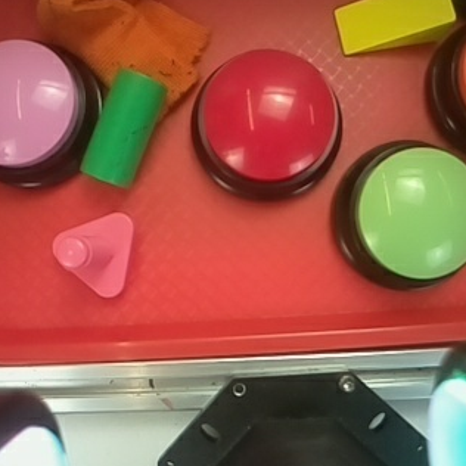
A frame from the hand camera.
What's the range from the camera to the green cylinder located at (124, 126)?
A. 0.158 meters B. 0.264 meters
B. 0.264 meters
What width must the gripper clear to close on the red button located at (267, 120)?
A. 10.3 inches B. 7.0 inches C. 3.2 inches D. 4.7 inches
C. 3.2 inches
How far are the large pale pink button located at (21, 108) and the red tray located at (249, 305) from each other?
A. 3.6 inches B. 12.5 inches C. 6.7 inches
C. 6.7 inches
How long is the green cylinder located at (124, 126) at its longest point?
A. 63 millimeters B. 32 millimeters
A. 63 millimeters
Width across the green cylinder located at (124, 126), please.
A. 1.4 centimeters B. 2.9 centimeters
B. 2.9 centimeters
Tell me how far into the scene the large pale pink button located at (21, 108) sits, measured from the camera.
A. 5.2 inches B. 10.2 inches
B. 10.2 inches
